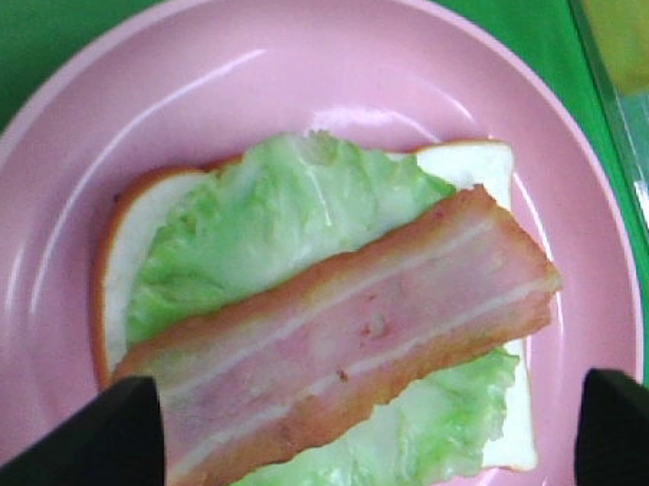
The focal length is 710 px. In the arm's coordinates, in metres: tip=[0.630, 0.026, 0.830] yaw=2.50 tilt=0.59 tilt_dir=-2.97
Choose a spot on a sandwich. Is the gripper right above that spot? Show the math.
Sandwich: at (324, 298)
Spot straight below the gripper: (251, 372)
Error right in the picture ≈ 0.021 m
Error up in the picture ≈ 0.018 m
Picture right, in the arm's axes = (cos(yaw), sin(yaw)) = (cos(2.50), sin(2.50)) = (-0.801, 0.598)
Picture up, in the arm's axes = (-sin(yaw), cos(yaw)) = (-0.598, -0.801)
Move = error right * picture right + error up * picture up = 0.021 * (-0.801, 0.598) + 0.018 * (-0.598, -0.801) = (-0.028, -0.002) m
New position = tip + move = (0.630, 0.026) + (-0.028, -0.002) = (0.602, 0.024) m
Distance to move = sqrt((-0.028)^2 + (-0.002)^2) = 0.028 m
Lined up (within 0.02 m)? 0.028 >= 0.02, so no
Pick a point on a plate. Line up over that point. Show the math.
Plate: at (232, 63)
Spot straight below the gripper: (251, 372)
Error right in the picture ≈ -0.001 m
Error up in the picture ≈ 0.085 m
Picture right, in the arm's axes = (cos(yaw), sin(yaw)) = (cos(2.50), sin(2.50)) = (-0.801, 0.598)
Picture up, in the arm's axes = (-sin(yaw), cos(yaw)) = (-0.598, -0.801)
Move = error right * picture right + error up * picture up = -0.001 * (-0.801, 0.598) + 0.085 * (-0.598, -0.801) = (-0.050, -0.069) m
New position = tip + move = (0.630, 0.026) + (-0.050, -0.069) = (0.580, -0.043) m
Distance to move = sqrt((-0.050)^2 + (-0.069)^2) = 0.085 m
Lined up to begin with (within 0.02 m)? 0.085 >= 0.02, so no
